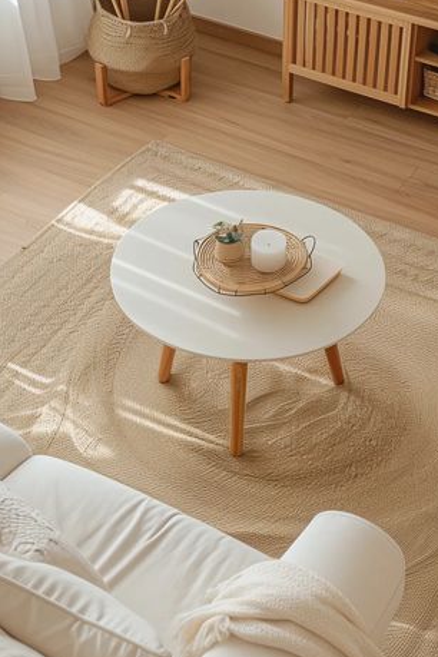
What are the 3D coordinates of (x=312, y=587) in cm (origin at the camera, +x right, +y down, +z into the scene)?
(16, 43, 214)

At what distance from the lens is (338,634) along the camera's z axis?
209cm

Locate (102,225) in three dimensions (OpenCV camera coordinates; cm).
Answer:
(-37, -33, 397)

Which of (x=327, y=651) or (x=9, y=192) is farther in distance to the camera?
(x=9, y=192)

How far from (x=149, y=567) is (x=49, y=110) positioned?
2446mm

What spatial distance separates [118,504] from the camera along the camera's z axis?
2595 millimetres

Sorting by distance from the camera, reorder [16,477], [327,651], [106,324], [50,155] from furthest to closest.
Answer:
1. [50,155]
2. [106,324]
3. [16,477]
4. [327,651]

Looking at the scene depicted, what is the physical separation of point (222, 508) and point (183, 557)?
1.99 ft

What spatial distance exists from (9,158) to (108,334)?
1004 mm

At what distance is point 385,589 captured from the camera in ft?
7.44

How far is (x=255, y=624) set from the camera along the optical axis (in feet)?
6.86

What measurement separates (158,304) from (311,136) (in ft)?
4.95

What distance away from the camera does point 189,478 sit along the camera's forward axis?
3.17 m

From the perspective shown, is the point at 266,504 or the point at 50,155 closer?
the point at 266,504

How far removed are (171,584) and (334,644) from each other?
46 centimetres

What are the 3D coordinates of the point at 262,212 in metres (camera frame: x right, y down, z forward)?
(0.12, -0.31, 3.33)

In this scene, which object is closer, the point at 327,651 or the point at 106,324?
the point at 327,651

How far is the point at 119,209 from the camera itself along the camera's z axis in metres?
4.02

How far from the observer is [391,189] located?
4114 mm

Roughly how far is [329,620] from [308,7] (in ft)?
8.80

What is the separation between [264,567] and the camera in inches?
87.8

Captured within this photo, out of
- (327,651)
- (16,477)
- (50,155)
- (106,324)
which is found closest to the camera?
(327,651)

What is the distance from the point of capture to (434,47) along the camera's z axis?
13.7ft
